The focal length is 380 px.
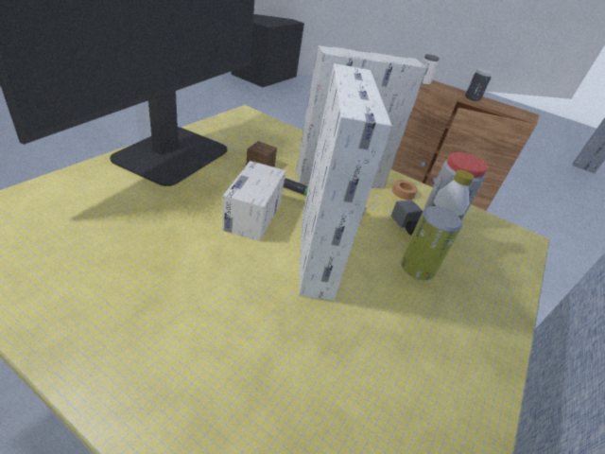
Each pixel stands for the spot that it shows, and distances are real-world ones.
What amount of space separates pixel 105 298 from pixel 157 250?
116 mm

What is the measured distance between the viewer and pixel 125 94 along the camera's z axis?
666 millimetres

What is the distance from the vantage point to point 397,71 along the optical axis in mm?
717

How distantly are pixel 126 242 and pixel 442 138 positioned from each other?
72.49 inches

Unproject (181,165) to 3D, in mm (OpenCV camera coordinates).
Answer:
(-263, -134, 814)

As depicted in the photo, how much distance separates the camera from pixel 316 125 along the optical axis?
764 millimetres

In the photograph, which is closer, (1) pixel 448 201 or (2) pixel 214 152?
(1) pixel 448 201

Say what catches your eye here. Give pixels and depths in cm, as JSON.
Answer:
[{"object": "box", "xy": [340, 178], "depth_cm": 45.8}, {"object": "cube", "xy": [406, 212], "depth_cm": 76.0}, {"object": "can", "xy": [430, 242], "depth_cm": 61.5}, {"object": "monitor", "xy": [120, 70], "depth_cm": 63.7}]

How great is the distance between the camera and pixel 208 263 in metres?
0.618

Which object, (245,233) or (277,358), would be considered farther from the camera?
(245,233)

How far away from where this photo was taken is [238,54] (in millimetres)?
926

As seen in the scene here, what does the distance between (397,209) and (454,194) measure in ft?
0.483

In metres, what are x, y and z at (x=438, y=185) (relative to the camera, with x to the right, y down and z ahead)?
(0.284, -0.086, 0.785)

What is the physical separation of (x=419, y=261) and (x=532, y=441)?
389mm

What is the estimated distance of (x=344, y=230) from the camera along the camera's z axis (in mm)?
509

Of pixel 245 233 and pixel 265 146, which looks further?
pixel 265 146

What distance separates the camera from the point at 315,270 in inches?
21.95

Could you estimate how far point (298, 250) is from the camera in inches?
26.72
